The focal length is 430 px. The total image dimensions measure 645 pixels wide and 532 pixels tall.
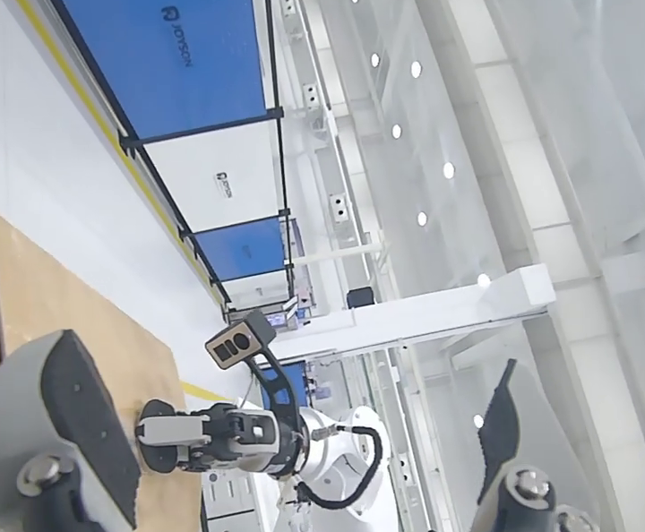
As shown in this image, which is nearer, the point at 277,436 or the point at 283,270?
the point at 277,436

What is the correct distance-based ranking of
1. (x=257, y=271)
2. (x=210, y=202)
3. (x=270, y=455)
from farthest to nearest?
1. (x=257, y=271)
2. (x=210, y=202)
3. (x=270, y=455)

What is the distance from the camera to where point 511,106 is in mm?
6627

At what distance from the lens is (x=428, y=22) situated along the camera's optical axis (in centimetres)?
740.2

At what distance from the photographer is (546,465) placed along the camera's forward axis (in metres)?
0.09

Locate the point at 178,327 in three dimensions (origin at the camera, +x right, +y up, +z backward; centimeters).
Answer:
(-127.5, -53.4, -370.9)

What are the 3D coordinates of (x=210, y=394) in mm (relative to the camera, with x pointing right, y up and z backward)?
(-1169, -1330, -4270)

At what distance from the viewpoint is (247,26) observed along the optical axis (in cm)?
263.6

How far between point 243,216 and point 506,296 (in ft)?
14.09

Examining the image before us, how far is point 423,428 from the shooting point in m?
7.01

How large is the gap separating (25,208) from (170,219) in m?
2.47

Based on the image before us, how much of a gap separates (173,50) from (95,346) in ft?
9.11

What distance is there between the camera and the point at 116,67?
2.63 meters

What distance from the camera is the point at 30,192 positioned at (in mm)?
1768

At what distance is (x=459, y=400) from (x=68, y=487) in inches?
306.94

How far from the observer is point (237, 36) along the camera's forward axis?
2.68 metres

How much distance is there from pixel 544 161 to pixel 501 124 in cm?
81.5

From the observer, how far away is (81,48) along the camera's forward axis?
2.46m

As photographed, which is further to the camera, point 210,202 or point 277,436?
point 210,202

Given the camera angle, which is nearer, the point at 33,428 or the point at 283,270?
the point at 33,428

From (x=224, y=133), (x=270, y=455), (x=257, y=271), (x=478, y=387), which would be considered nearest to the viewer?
(x=270, y=455)

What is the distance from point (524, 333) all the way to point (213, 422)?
312.53 inches

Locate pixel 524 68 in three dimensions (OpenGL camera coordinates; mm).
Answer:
(2862, 2792, -6710)
